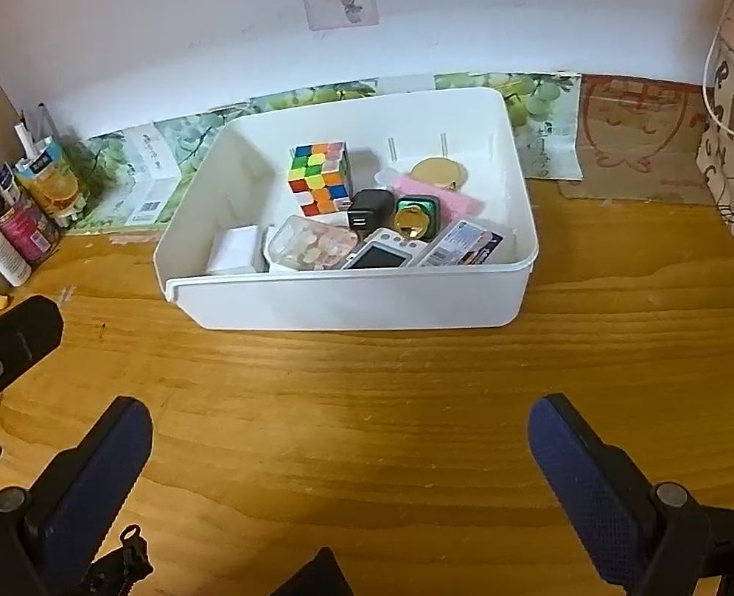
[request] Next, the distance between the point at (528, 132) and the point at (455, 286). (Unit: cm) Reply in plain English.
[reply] Going straight from the point at (528, 132) to the point at (455, 286) covers 26.0 centimeters.
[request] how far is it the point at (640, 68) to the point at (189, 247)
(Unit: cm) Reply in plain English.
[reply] Between the point at (640, 68) and the point at (189, 247), the distance is 49.7 centimeters.
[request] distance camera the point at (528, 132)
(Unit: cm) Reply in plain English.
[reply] The camera sees the point at (528, 132) at a depth of 46.4 centimeters.
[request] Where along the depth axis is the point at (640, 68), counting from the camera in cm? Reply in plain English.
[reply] The camera sees the point at (640, 68) at a depth of 36.6 centimeters.
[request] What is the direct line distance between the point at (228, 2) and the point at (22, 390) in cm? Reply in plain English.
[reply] distance from the point at (228, 2) to the point at (22, 390) is roughly 49.9 centimeters
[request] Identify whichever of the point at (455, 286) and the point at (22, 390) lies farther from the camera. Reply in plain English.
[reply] Of the point at (455, 286) and the point at (22, 390), the more distant from the viewpoint is the point at (22, 390).
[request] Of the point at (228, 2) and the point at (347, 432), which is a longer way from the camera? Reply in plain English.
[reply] Between the point at (347, 432) and the point at (228, 2), the one that lies farther from the camera is the point at (228, 2).
